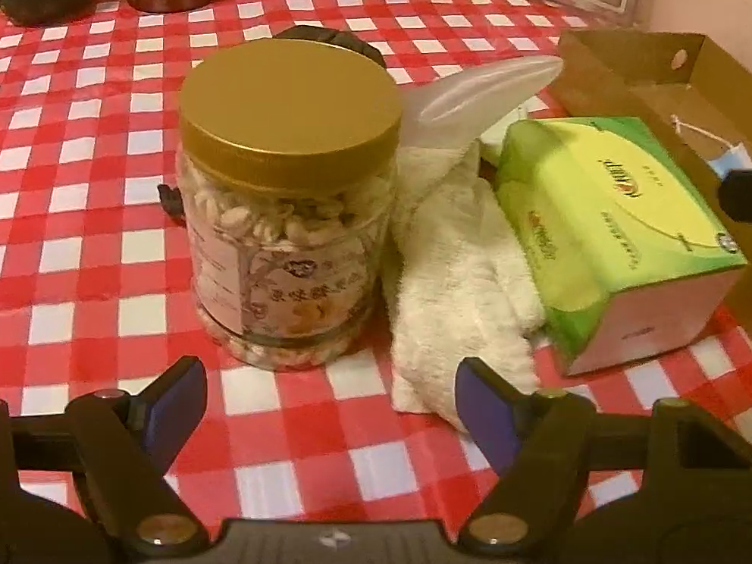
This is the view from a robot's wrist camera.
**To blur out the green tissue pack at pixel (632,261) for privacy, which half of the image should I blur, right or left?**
right

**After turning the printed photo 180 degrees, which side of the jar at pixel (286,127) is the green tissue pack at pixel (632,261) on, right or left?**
left

